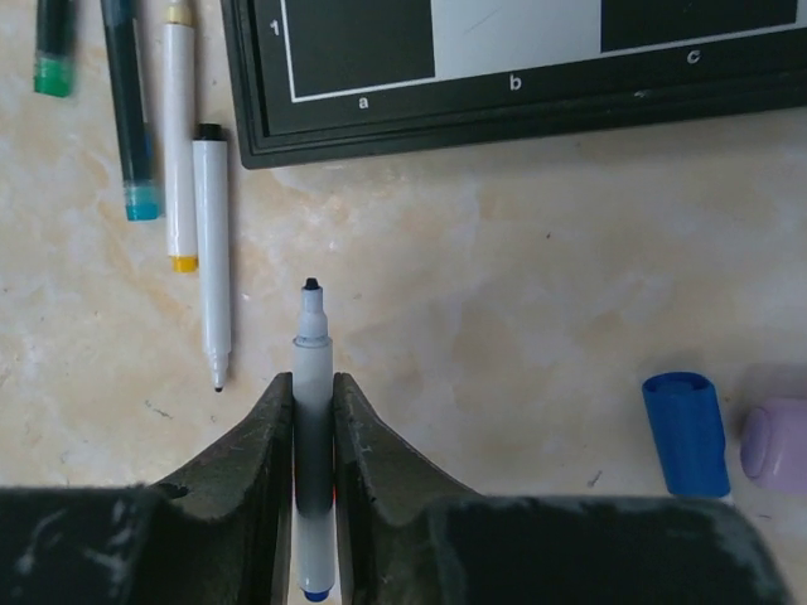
How far forward until the jaws are level with the bare-tipped white pen at x=209, y=145, in millimeters? -> 58 mm
Work out how far the gripper fingertips are from the thin white pen at x=179, y=106. In millimeters, please. -> 90 mm
Should the end effector go left or right so it's aligned with the bare-tipped white pen at x=209, y=145? -> left
